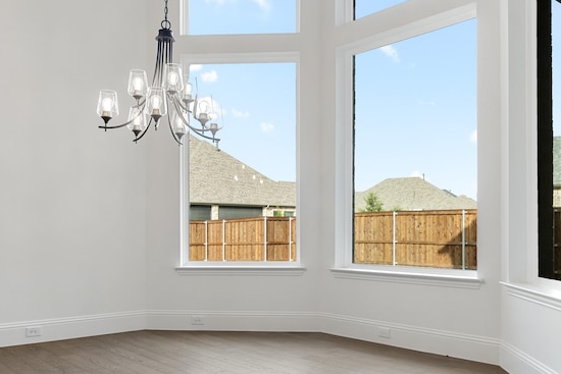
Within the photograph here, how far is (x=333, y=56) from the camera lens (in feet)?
18.9

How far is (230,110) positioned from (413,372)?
309 centimetres

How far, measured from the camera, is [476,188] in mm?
4791

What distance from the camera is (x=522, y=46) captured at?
4.32 meters

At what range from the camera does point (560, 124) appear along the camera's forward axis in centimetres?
389

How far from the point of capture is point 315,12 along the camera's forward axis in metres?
5.86

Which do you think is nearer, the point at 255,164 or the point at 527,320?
the point at 527,320

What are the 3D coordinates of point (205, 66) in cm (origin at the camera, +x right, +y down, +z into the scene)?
(-76, -122, 602)

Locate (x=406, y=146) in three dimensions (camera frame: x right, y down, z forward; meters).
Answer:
(1.14, -0.37, 5.38)

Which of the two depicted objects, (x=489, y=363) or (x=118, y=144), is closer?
(x=489, y=363)

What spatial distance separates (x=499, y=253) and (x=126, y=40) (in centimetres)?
400

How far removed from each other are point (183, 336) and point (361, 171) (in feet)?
7.51

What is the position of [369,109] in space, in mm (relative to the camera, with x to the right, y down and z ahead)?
(846, -734, 5638)

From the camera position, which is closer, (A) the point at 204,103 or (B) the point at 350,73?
(A) the point at 204,103

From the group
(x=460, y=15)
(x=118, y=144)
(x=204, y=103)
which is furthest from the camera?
(x=118, y=144)

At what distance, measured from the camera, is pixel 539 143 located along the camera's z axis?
4.16m

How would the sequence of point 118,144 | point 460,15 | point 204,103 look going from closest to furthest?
point 204,103, point 460,15, point 118,144

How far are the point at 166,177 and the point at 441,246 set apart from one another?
2716 millimetres

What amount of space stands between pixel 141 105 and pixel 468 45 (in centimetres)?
276

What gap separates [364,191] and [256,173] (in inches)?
43.0

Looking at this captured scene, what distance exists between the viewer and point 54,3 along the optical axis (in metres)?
5.48

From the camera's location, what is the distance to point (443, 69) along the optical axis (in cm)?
511

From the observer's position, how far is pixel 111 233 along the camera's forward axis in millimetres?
5750
